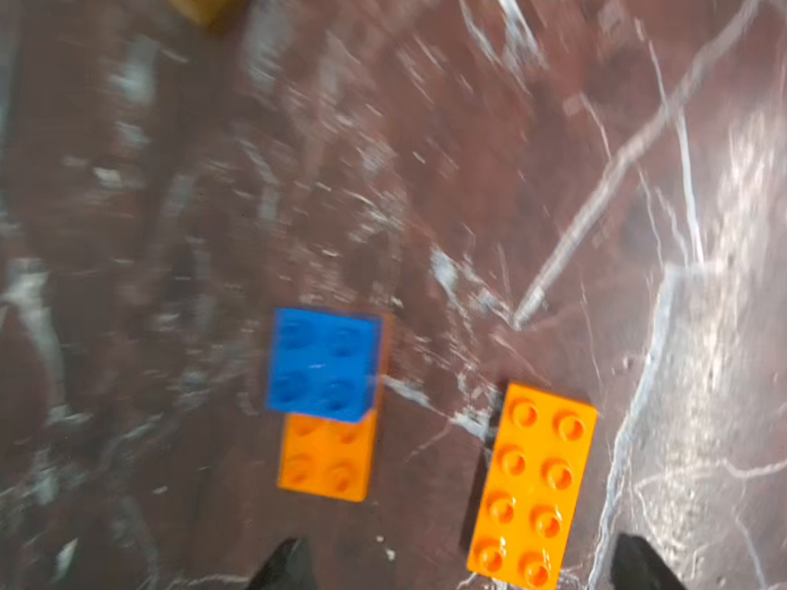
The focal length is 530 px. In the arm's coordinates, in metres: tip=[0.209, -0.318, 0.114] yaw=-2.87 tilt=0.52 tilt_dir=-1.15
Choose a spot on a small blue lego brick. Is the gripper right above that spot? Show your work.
Small blue lego brick: at (323, 371)
Spot straight below the gripper: (483, 415)
Gap right in the image ~ -0.051 m
Gap up in the image ~ 0.019 m
Image right, in the arm's axes = (cos(yaw), sin(yaw)) = (cos(-2.87), sin(-2.87)) = (-0.963, -0.268)
Image up, in the arm's axes = (-sin(yaw), cos(yaw)) = (0.268, -0.963)
Move = gap right * image right + gap up * image up = -0.051 * (-0.963, -0.268) + 0.019 * (0.268, -0.963) = (0.054, -0.005) m
Goal = tip + move = (0.209, -0.318) + (0.054, -0.005) = (0.263, -0.323) m
Distance to move = sqrt(0.054**2 + (-0.005)**2) = 0.054 m
Lined up (within 0.02 m)? 0.054 >= 0.02, so no
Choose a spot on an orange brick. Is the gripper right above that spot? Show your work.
Orange brick: at (544, 440)
Spot straight below the gripper: (483, 415)
Gap right in the image ~ 0.022 m
Gap up in the image ~ -0.006 m
Image right, in the arm's axes = (cos(yaw), sin(yaw)) = (cos(-2.87), sin(-2.87)) = (-0.963, -0.268)
Image up, in the arm's axes = (-sin(yaw), cos(yaw)) = (0.268, -0.963)
Move = gap right * image right + gap up * image up = 0.022 * (-0.963, -0.268) + (-0.006) * (0.268, -0.963) = (-0.023, 0.000) m
Goal = tip + move = (0.209, -0.318) + (-0.023, 0.000) = (0.186, -0.318) m
Distance to move = sqrt((-0.023)**2 + 0.000**2) = 0.023 m
Lined up (within 0.02 m)? 0.023 >= 0.02, so no
